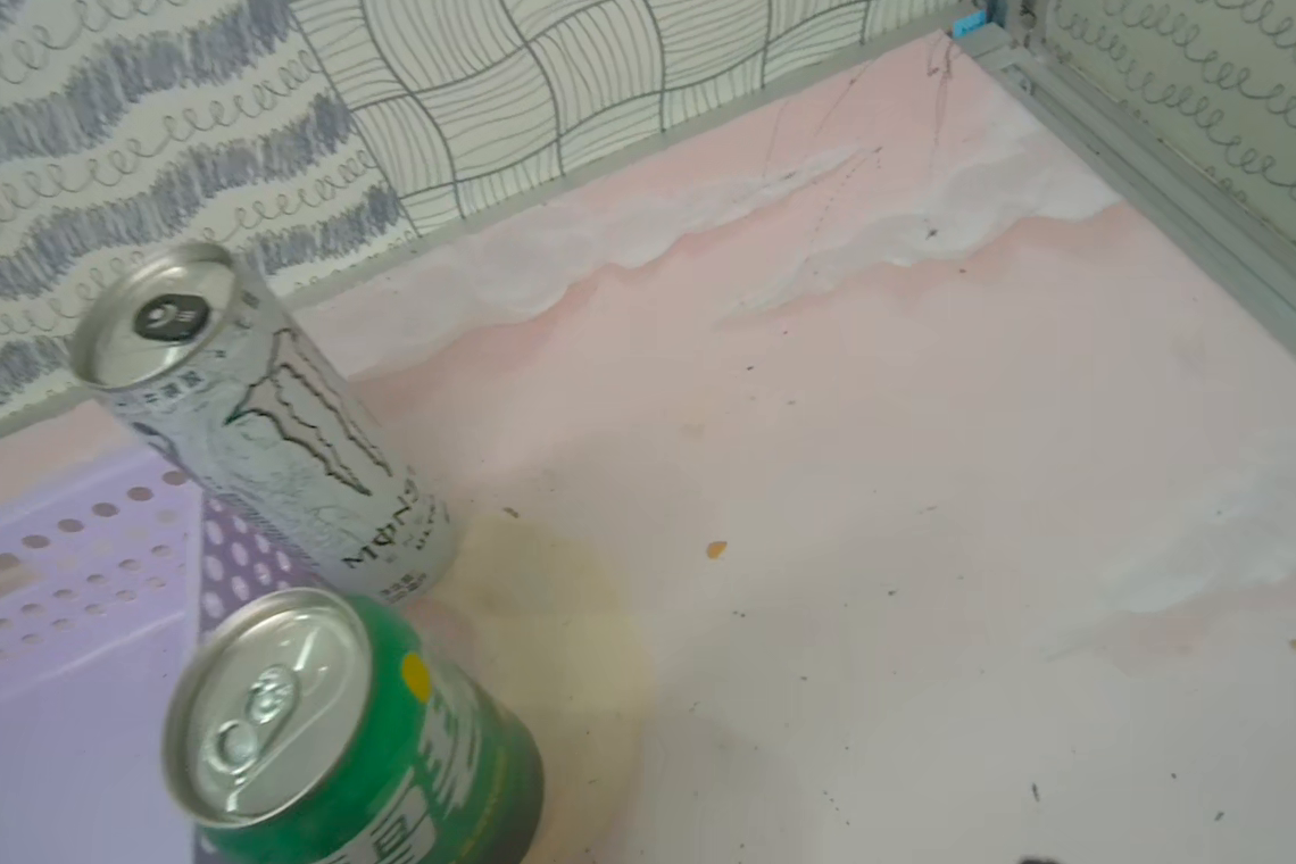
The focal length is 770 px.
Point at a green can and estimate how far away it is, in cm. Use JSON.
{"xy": [350, 767], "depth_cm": 17.4}
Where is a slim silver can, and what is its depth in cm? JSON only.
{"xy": [191, 351], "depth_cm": 21.2}
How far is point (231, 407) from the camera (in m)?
0.224
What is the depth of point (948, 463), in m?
0.302
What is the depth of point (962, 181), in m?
0.379
